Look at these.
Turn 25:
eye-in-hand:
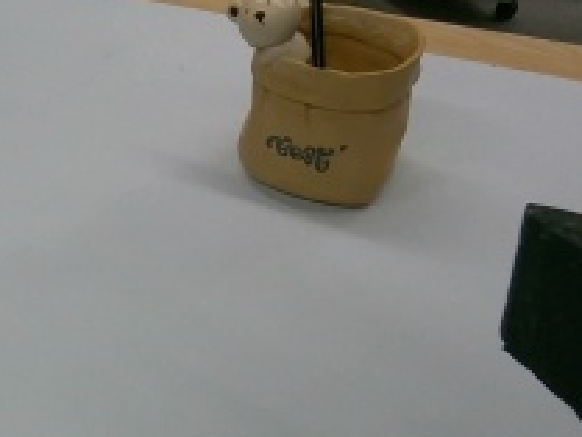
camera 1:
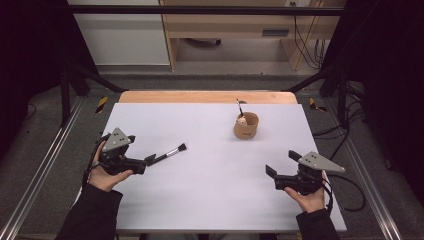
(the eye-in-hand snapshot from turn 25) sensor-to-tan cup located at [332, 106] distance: 10.7 inches
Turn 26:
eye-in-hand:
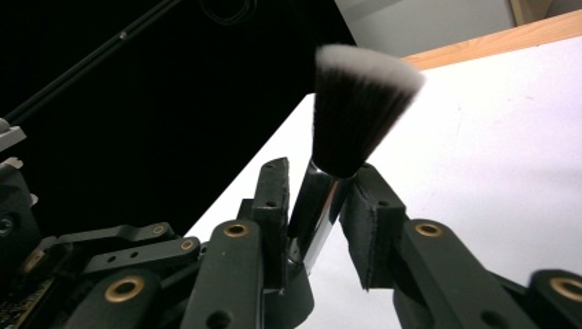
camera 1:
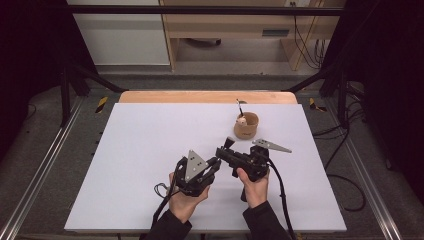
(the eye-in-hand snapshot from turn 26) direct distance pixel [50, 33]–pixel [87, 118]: 10.9 inches
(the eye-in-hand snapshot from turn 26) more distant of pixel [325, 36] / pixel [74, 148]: pixel [325, 36]
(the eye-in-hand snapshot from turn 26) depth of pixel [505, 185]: 9.2 inches
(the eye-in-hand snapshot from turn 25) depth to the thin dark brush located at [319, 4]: 11.9 inches
